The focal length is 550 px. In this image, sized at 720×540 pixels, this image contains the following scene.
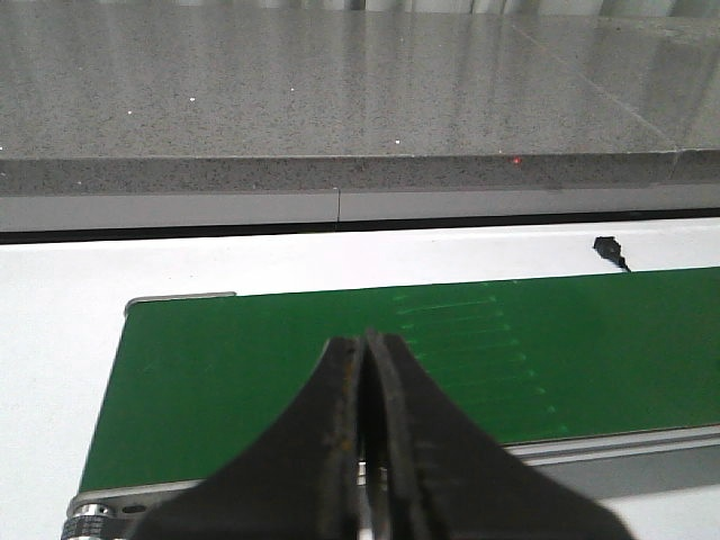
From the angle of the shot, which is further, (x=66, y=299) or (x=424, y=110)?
(x=424, y=110)

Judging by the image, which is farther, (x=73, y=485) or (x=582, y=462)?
(x=73, y=485)

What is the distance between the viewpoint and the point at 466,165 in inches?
23.22

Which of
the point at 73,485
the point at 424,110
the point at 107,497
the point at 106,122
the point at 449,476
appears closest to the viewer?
the point at 449,476

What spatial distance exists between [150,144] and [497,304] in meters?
0.376

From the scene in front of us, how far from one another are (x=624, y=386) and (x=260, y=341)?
0.246 metres

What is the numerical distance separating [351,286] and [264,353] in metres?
0.181

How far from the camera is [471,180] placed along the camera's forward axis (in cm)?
60.3

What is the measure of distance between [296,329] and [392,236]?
9.71 inches

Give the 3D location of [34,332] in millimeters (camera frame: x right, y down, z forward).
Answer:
(-277, 74, 472)

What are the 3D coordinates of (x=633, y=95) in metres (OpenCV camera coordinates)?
(0.373, -0.205, 0.761)

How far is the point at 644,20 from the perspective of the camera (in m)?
1.159

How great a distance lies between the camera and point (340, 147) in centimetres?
58.0

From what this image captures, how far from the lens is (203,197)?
577 mm

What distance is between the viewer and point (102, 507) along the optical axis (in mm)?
286

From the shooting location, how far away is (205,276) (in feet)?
1.789

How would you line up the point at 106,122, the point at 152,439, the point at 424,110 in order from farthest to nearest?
1. the point at 424,110
2. the point at 106,122
3. the point at 152,439

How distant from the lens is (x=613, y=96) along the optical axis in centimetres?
75.2

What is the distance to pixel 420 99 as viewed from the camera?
27.81 inches

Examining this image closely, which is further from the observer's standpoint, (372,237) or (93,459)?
(372,237)

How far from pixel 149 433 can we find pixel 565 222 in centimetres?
52.0

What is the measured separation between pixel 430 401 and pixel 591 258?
0.567 m

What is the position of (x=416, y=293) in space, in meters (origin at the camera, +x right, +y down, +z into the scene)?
(0.044, 0.038, 0.435)
